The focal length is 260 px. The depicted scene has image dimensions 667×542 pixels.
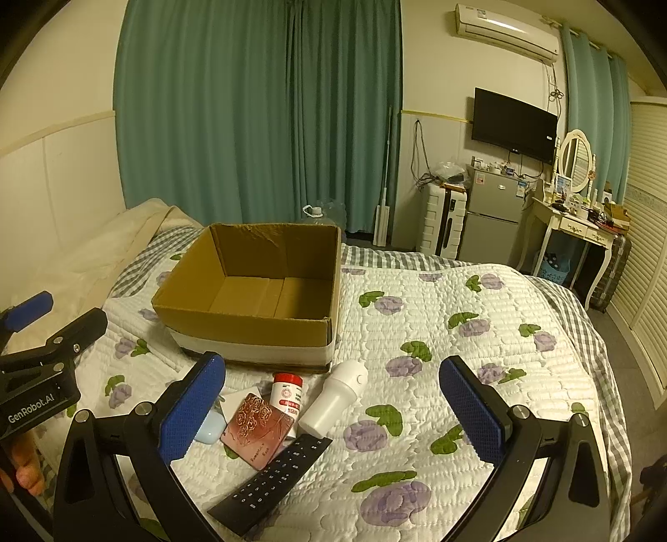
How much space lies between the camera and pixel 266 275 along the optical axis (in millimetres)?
447

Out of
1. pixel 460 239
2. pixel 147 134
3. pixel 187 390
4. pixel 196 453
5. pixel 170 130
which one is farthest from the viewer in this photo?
pixel 460 239

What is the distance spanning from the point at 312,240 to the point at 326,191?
194.2 centimetres

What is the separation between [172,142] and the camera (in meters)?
0.957

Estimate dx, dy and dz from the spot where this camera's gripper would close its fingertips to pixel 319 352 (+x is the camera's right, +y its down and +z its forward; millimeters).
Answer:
(-16, 45, 151)

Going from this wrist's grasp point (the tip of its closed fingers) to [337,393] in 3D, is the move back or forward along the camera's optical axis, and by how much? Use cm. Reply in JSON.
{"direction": "forward", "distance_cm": 13.0}

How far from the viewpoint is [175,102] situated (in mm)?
857

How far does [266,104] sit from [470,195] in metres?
1.554

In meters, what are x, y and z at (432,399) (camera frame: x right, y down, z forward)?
(0.114, 0.136, 0.256)

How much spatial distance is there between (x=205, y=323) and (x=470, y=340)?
1.076ft

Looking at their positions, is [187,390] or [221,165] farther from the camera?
[221,165]

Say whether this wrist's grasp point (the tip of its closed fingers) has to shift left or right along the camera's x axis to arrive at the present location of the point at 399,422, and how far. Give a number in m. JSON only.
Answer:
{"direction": "right", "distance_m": 0.071}

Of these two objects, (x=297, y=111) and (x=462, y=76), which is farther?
(x=297, y=111)

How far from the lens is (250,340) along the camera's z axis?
0.873ft

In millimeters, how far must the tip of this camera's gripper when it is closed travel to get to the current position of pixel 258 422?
174

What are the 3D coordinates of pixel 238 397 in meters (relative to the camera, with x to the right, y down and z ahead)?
(-0.114, 0.142, 0.272)

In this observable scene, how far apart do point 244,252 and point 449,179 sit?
1.492 metres

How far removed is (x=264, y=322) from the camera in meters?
0.246

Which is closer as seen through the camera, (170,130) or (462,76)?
(170,130)

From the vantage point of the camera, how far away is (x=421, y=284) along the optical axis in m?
0.437

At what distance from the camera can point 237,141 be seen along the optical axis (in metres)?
1.376

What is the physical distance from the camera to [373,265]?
0.487 metres

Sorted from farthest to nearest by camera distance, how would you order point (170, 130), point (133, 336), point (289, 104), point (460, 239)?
point (289, 104), point (460, 239), point (170, 130), point (133, 336)

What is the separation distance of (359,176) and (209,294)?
6.311 ft

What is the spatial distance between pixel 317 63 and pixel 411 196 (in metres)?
1.448

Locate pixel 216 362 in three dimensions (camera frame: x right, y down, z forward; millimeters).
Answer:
(-49, 34, 96)

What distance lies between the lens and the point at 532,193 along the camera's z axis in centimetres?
149.7
